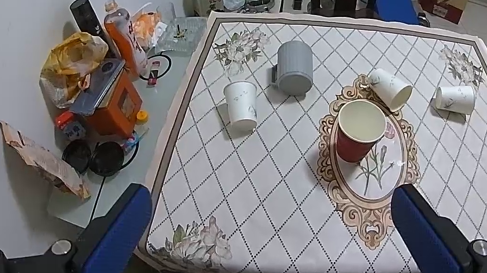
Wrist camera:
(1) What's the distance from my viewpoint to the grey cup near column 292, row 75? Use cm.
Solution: 61.8 cm.
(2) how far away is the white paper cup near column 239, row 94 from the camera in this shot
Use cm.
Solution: 60.2 cm.
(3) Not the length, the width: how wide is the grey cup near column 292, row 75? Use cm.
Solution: 9.1 cm.
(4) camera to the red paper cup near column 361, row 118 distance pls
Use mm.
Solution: 498 mm.
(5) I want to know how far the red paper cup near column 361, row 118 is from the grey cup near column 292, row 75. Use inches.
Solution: 7.3 in.
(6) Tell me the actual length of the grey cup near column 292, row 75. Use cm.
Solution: 12.7 cm.
